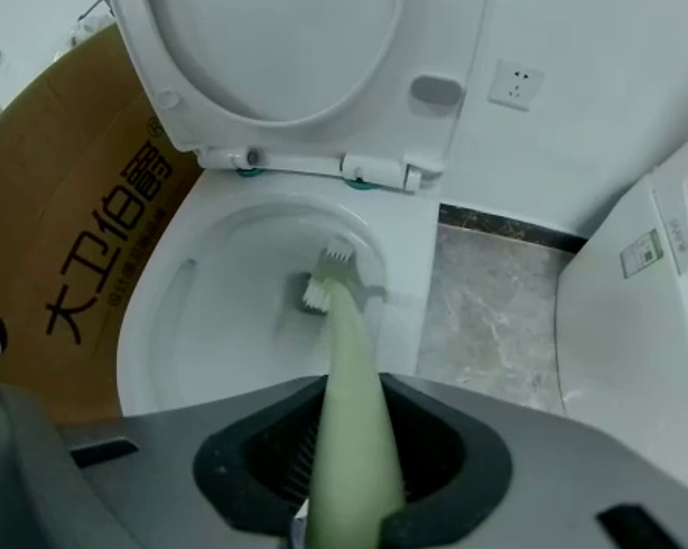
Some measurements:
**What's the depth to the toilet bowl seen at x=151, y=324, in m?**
0.261 meters

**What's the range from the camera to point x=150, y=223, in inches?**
13.9 inches

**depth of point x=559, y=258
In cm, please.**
62.4 centimeters

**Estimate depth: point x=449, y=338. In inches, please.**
22.9 inches

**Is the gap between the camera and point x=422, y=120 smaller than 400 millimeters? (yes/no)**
Yes

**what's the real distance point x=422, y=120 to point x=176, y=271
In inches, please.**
13.9 inches

